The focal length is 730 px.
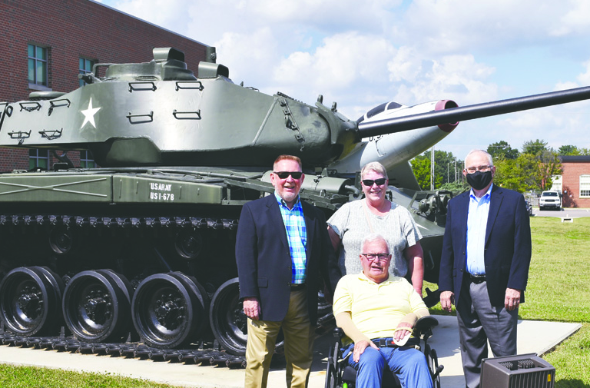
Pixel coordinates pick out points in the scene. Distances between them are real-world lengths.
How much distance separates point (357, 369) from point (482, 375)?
932 millimetres

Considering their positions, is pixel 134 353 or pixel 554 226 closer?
pixel 134 353

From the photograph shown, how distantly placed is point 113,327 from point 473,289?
437 centimetres

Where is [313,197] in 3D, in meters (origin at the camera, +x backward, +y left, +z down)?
(-7.19, -0.18, 0.03)

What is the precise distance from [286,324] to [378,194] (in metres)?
1.21

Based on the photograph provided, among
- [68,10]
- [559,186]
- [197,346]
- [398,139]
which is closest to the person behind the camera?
[197,346]

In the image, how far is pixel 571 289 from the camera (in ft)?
46.3

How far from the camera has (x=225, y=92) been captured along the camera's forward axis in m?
8.58

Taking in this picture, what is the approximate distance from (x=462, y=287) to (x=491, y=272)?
0.30 metres

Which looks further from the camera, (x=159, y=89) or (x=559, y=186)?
(x=559, y=186)

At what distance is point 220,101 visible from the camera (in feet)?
28.1

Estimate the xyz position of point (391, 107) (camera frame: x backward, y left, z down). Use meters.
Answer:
(-13.61, -1.81, -1.62)

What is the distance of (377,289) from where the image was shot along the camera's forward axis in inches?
204

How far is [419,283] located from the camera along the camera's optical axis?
18.0ft

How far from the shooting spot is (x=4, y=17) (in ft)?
73.9

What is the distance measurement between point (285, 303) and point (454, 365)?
291cm

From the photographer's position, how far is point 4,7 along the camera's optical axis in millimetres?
22463

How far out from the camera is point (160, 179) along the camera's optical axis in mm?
7391

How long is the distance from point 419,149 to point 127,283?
22.6 ft

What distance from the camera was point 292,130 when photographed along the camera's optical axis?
8518 mm

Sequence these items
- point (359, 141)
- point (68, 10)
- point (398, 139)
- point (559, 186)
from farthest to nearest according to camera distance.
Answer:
point (559, 186) → point (68, 10) → point (398, 139) → point (359, 141)

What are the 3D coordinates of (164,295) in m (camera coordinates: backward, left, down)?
(-8.12, 1.46, 1.13)

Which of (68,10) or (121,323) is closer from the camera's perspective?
(121,323)
